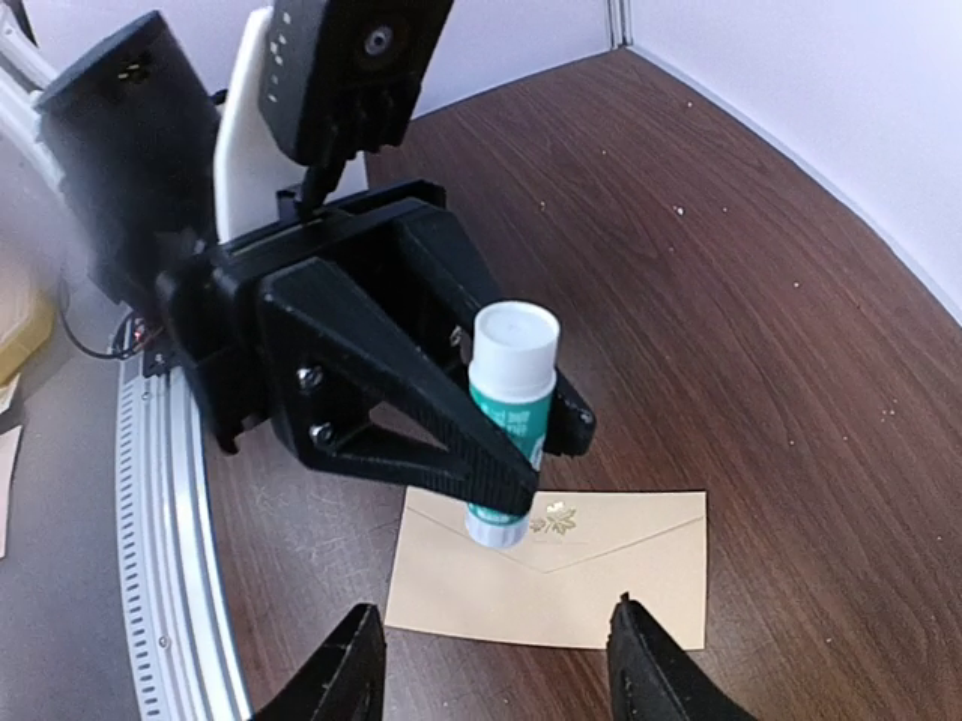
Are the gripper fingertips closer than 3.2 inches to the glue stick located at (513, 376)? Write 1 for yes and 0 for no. 1
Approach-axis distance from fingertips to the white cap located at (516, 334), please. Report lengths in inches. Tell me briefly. 1.4 inches or so.
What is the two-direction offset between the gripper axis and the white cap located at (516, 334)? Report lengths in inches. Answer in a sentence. The gripper should go 0.2 inches to the right and 1.9 inches up.
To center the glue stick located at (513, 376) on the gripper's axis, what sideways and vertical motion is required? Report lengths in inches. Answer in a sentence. The gripper should go 0.1 inches to the right and 1.6 inches up.
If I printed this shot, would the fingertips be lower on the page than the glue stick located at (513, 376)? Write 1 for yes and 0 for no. 1.
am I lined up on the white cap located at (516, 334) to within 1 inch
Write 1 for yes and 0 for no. 0
